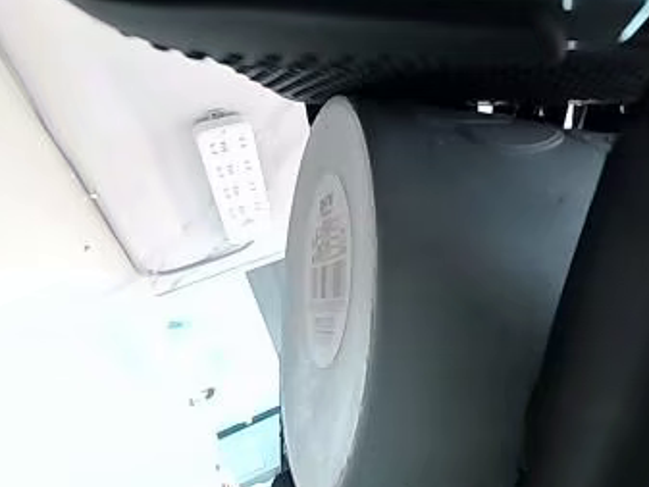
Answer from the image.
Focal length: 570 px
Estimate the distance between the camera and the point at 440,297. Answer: ~2.8 in
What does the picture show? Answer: A close-up, tilted view of a large dark grey cylindrical object with a pale labelled end, with a white power strip on a bright surface behind it.
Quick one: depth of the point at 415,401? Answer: ~2.8 in
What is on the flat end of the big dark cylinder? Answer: an oval label
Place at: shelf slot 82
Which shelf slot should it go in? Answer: slot 82
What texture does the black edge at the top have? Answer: ridged
